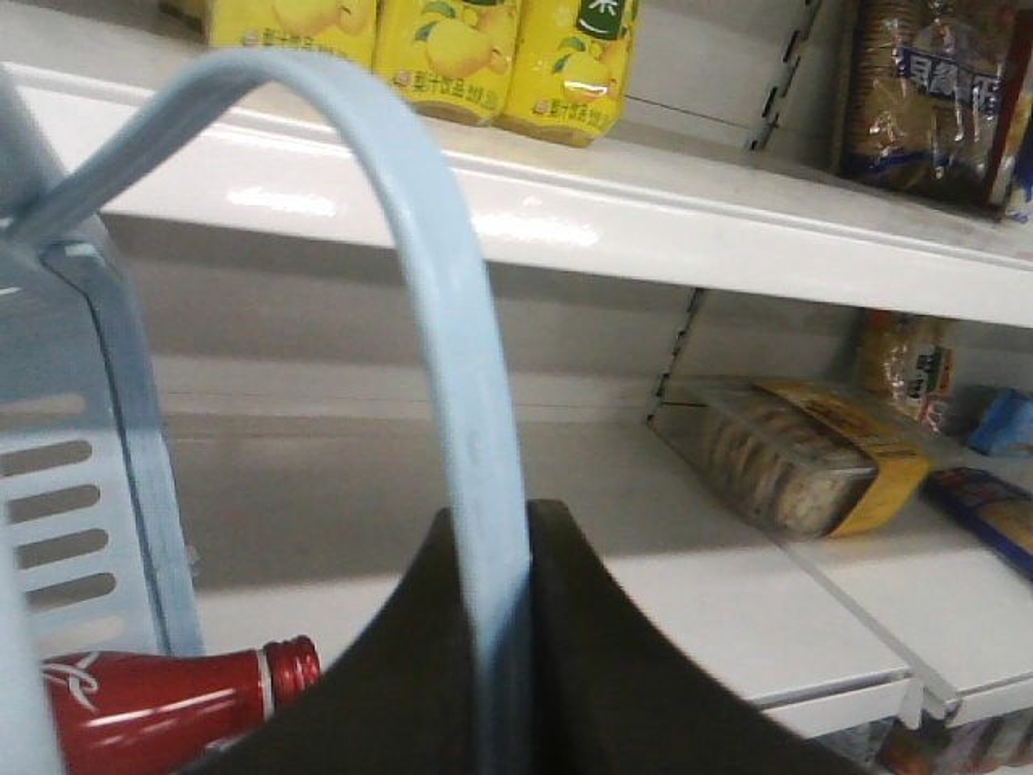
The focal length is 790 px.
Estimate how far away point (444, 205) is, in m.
0.08
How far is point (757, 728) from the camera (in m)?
0.07
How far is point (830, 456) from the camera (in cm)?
68.4
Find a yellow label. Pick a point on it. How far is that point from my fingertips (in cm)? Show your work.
Where the fingertips would meet: pixel (496, 548), depth ≈ 12.0 cm
Yellow label: pixel (339, 28), depth ≈ 30.7 cm
Ahead = object depth - fingertip depth = 30.7 - 12.0 = 18.7 cm
Right of the fingertips ≈ -6.0 cm
Down from the fingertips ≈ -15.5 cm
Distance = √(ahead² + right² + down²) = √(18.7² + (-6.0)² + (-15.5)²) = 25.0 cm
